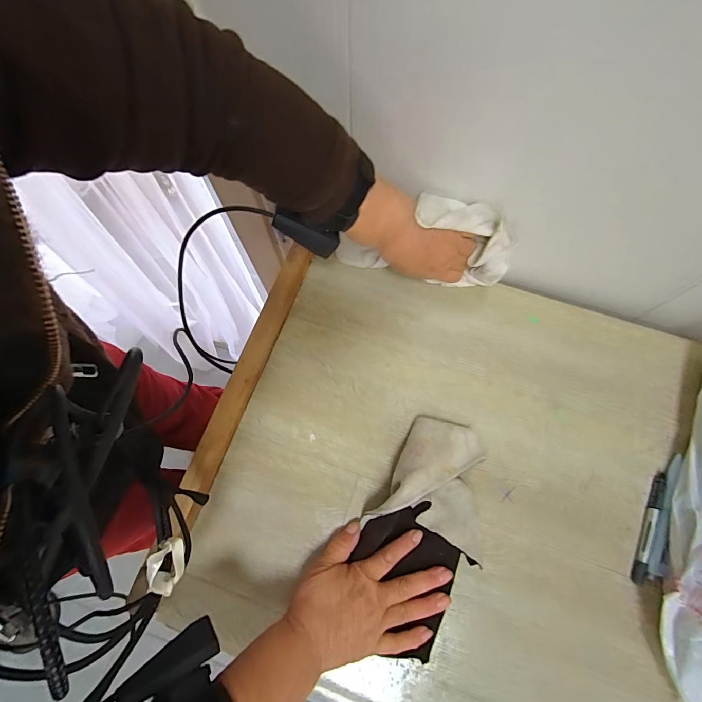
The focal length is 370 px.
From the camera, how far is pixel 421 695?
35.5cm

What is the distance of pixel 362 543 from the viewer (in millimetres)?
390

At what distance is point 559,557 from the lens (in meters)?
0.387

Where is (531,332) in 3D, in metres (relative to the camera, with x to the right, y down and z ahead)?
(0.228, -0.023, 0.463)

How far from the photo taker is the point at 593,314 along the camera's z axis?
472mm

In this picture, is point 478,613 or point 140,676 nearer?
point 140,676

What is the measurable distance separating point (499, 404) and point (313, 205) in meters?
0.307

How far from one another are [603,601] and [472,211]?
42.1 centimetres

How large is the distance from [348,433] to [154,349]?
1042mm

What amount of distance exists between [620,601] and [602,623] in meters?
0.030

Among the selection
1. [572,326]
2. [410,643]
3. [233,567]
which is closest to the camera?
[410,643]

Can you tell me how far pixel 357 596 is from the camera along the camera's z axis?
35.2cm

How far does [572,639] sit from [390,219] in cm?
45.3

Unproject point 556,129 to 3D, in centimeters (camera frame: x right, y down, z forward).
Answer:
(29.5, -31.9, 52.7)

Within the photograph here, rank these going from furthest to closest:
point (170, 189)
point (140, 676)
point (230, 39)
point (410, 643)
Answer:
point (170, 189)
point (410, 643)
point (140, 676)
point (230, 39)

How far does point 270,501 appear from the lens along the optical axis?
0.410m

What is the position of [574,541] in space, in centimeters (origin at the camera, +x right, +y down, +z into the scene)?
(23.8, 20.3, 39.0)

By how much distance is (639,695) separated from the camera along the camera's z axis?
35.0 centimetres

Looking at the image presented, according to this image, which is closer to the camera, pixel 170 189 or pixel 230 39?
pixel 230 39

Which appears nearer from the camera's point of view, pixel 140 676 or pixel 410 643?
pixel 140 676

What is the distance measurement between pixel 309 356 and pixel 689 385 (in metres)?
0.454

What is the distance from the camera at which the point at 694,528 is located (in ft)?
1.176

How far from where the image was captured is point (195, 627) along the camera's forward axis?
29.6cm
